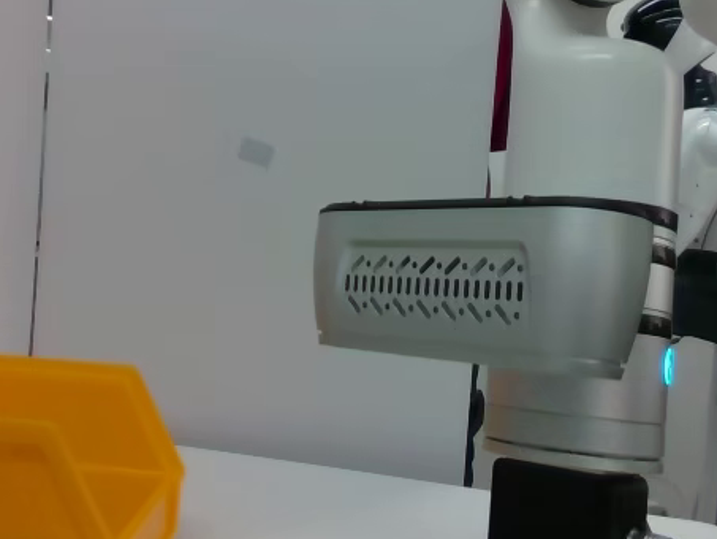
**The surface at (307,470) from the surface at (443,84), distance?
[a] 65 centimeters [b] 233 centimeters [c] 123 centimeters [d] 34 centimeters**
d

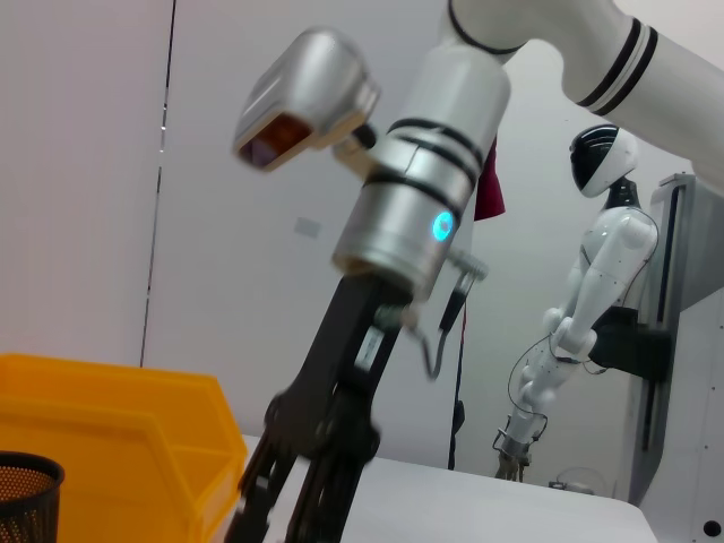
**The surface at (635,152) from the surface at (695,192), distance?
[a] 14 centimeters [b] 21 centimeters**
b

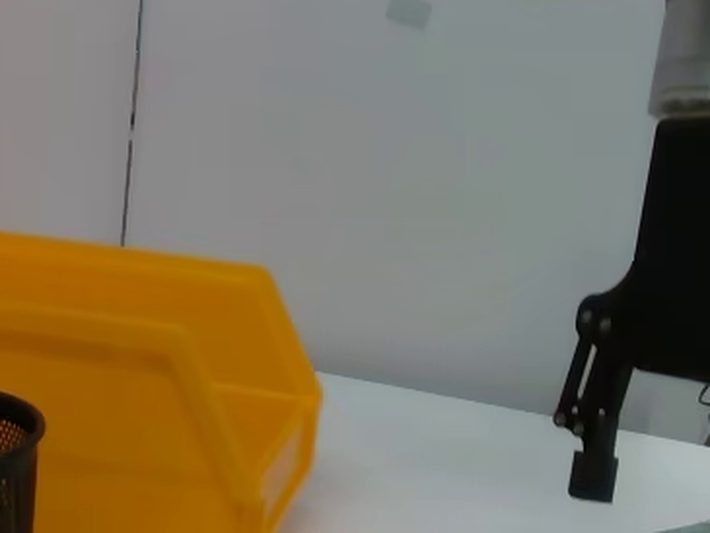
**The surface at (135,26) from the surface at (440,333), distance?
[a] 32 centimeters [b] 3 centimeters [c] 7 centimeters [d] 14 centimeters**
a

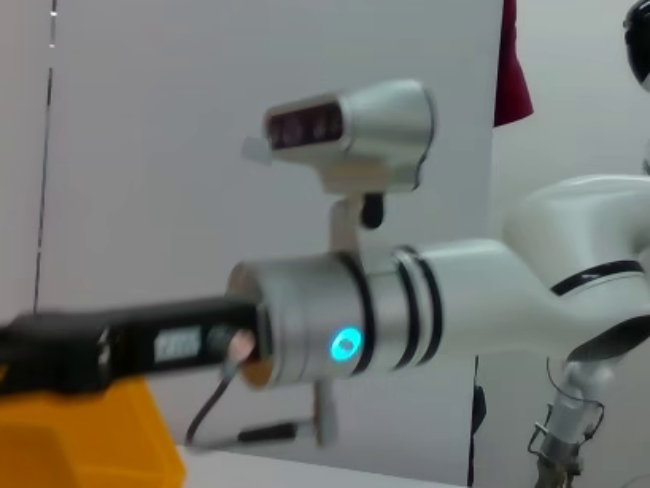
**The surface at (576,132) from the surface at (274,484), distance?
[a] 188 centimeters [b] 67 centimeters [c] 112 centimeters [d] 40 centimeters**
a

